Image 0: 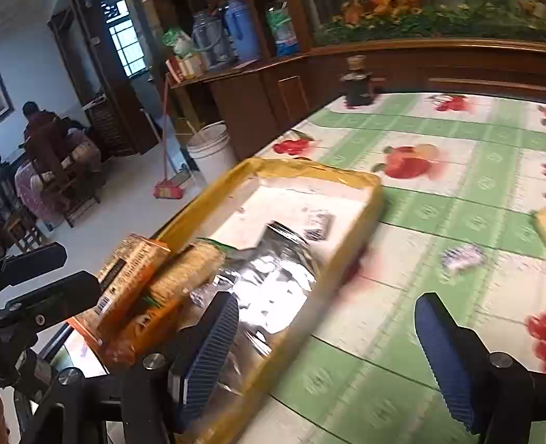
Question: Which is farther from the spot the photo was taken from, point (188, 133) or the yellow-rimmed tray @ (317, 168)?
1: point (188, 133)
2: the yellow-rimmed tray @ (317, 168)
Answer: 1

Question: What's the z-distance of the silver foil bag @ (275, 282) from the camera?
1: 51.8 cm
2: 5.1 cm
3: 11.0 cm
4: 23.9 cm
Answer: 4

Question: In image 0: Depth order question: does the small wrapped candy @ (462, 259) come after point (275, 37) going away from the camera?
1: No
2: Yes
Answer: 1

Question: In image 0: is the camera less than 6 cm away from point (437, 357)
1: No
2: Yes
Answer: 1

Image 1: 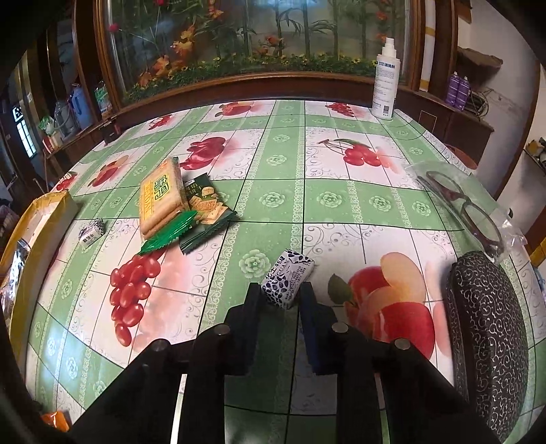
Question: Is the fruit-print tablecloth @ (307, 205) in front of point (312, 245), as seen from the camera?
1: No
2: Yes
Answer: 1

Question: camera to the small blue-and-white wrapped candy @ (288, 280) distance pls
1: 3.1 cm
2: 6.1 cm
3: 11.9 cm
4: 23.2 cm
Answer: 3

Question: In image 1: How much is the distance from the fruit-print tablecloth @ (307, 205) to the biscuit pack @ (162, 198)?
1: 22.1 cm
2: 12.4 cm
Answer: 2

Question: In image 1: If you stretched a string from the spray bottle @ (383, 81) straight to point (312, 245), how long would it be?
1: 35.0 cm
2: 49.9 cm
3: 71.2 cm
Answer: 1

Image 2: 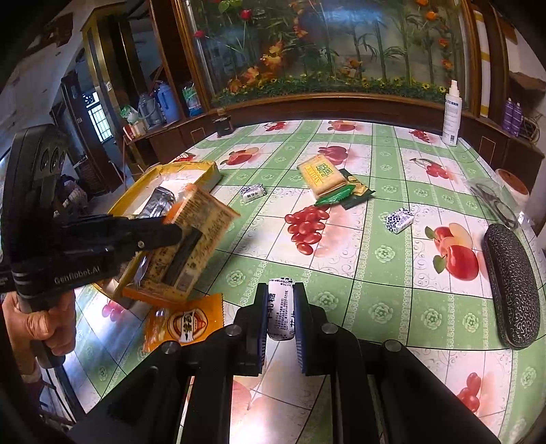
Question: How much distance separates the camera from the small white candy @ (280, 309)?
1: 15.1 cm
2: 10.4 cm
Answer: 2

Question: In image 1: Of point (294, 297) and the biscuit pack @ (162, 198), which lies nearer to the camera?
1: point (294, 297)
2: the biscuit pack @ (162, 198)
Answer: 1

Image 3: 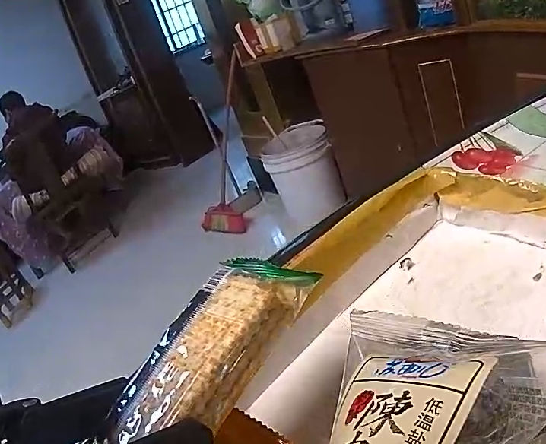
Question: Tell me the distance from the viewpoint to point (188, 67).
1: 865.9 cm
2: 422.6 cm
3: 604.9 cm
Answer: 2

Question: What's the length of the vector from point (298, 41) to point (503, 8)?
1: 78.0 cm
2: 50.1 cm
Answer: 1

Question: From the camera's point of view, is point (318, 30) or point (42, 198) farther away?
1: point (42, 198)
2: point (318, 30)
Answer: 1

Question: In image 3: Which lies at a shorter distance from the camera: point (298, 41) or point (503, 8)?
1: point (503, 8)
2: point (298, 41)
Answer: 1

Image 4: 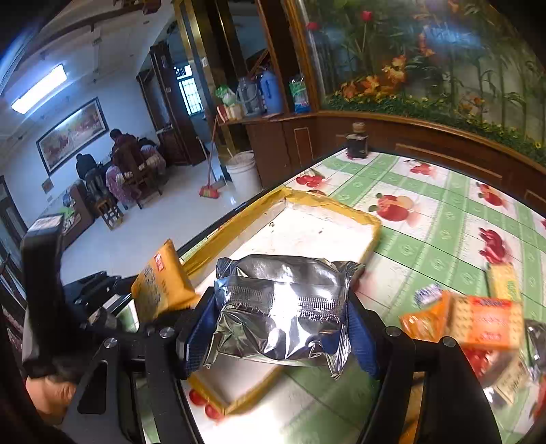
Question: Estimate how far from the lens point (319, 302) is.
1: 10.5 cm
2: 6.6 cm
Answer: 1

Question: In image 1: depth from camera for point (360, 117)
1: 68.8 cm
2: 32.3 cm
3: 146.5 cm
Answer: 2

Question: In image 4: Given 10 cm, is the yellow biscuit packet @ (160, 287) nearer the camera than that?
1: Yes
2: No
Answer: 2

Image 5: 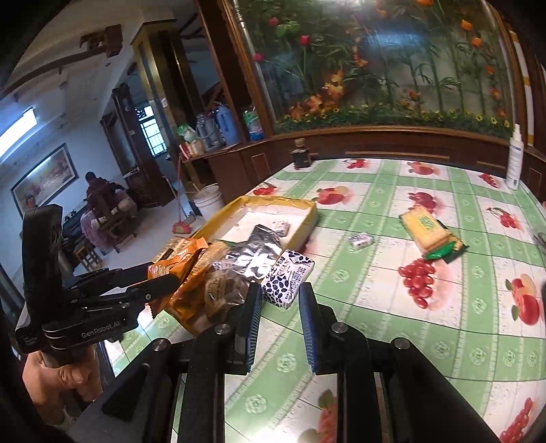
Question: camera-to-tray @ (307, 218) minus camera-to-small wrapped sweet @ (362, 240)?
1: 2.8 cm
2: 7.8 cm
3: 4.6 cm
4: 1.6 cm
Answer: 3

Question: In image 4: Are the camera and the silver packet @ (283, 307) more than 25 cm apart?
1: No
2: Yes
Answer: 1

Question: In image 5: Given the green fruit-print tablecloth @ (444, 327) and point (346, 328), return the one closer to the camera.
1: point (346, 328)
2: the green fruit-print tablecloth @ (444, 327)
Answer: 1

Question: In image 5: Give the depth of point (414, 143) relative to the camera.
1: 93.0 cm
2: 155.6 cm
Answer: 1

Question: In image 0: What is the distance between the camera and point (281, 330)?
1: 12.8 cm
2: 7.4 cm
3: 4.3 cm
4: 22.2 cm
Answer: 4

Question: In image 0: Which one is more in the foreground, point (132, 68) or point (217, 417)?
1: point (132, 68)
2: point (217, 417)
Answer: 2

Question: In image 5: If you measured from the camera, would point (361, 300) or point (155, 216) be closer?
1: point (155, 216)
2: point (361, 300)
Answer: 2

